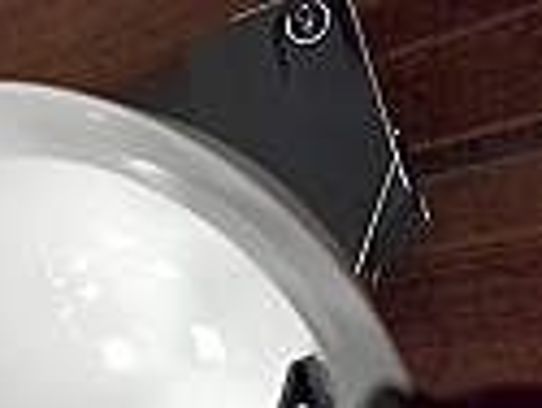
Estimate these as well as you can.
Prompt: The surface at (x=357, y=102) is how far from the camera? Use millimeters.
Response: The camera is 423 mm from the surface at (x=357, y=102).

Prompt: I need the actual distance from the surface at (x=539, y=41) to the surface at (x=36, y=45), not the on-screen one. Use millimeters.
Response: Close to 964 mm.

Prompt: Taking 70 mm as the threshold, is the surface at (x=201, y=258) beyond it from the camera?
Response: yes

